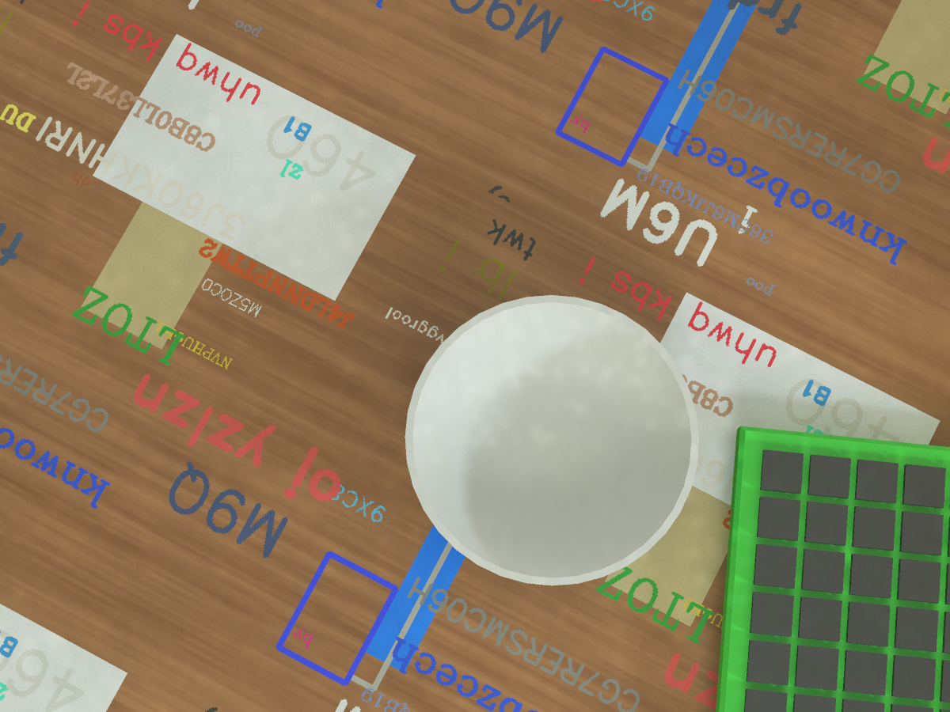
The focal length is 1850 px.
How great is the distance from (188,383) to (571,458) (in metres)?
0.16

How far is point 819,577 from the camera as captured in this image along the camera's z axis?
0.73 metres

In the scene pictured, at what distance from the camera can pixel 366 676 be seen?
0.74 metres

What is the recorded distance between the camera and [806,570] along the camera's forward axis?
0.73 meters

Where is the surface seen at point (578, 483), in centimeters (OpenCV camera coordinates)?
(4.2, 5.2, 75.0)

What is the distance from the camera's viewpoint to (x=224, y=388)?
0.76 metres

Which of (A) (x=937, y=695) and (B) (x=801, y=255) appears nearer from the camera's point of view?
(A) (x=937, y=695)

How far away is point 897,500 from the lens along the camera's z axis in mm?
739

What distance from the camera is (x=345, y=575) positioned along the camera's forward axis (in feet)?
2.45

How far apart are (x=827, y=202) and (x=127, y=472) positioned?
313 millimetres

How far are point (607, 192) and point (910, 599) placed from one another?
208 mm

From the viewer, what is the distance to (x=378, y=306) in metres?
0.77

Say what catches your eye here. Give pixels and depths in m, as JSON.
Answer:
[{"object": "bowl", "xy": [552, 440], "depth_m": 0.754}]

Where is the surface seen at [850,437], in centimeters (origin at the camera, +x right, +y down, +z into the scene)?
(15.2, 3.3, 74.6)

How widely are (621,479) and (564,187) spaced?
0.416ft

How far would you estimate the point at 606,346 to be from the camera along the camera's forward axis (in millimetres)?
749
